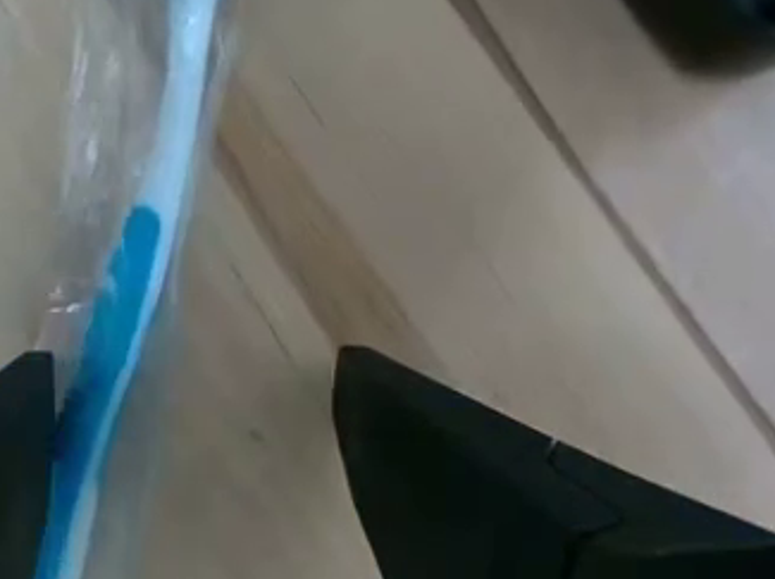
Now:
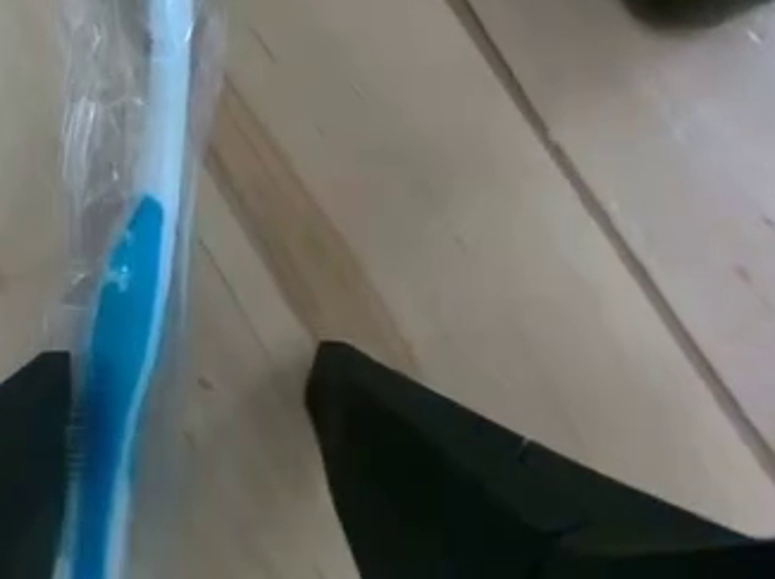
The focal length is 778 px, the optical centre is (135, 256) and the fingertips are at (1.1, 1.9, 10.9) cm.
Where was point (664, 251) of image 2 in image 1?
[709, 295]
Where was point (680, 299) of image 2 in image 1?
[727, 343]
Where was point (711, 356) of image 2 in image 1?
[757, 401]
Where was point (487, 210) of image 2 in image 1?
[532, 260]
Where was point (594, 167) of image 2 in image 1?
[637, 214]
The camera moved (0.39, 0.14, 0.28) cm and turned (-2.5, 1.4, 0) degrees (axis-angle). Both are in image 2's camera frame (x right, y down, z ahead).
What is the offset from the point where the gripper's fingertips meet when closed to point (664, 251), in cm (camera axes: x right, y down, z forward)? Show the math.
Match in image 1: (709, 295)
Lens distortion: small
With the camera's turn undone = (709, 295) rotated by (2.5, -1.4, 0) degrees = (679, 261)
Parallax in x = 679 - 664 = 15 px
Pixels from centre = 679 - 135 = 544 px
Depth = (focal length · move right - pixels from centre · move ahead) / parallax = (778 · 0.39 - 544 · 0.28) / 15 = (303.42 - 152.32) / 15 = 151.1 / 15 = 10.1 cm
Right of the camera = (x - centre x) · depth / focal length = (664 - 135) · 10.1 / 778 = 6.9 cm
Down from the camera = (y - centre y) · depth / focal length = (251 - 256) · 10.1 / 778 = -0.1 cm
Offset = (right, down, depth) - fingertips = (6.9, -0.1, 10.1) - (1.1, 1.9, 10.9) = (5.8, -2.0, -0.8) cm
Between the fingers? no
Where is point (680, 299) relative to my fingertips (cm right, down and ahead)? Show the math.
Match in image 1: (727, 343)
Lens distortion: small
With the camera's turn undone = (727, 343) rotated by (2.5, -1.4, 0) degrees = (695, 308)
Parallax in x = 695 - 680 = 15 px
Pixels from centre = 695 - 135 = 560 px
Depth = (focal length · move right - pixels from centre · move ahead) / parallax = (778 · 0.39 - 560 · 0.28) / 15 = (303.42 - 156.8) / 15 = 146.62 / 15 = 9.8 cm
Right of the camera = (x - centre x) · depth / focal length = (680 - 135) · 9.8 / 778 = 6.9 cm
Down from the camera = (y - centre y) · depth / focal length = (299 - 256) · 9.8 / 778 = 0.5 cm
Offset = (right, down, depth) - fingertips = (6.9, 0.5, 9.8) - (1.1, 1.9, 10.9) = (5.8, -1.4, -1.1) cm
Between the fingers? no
